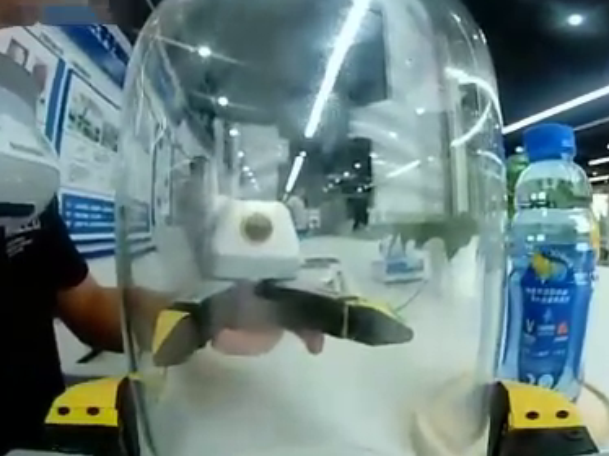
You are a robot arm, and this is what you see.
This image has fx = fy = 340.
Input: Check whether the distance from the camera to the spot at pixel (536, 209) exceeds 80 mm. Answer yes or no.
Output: yes
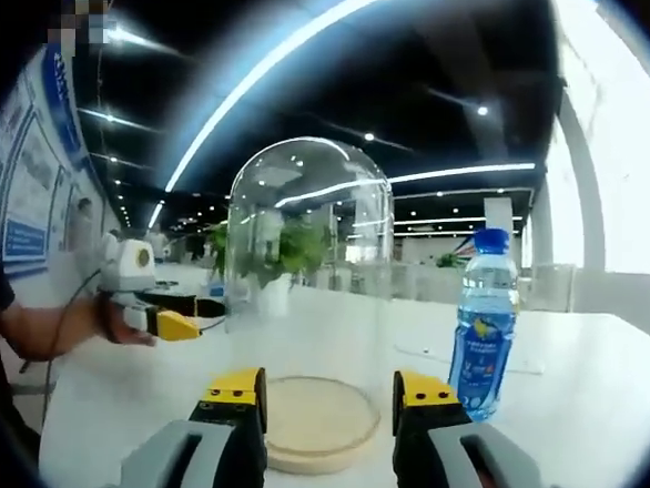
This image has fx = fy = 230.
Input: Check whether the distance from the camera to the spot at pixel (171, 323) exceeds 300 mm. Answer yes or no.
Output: no
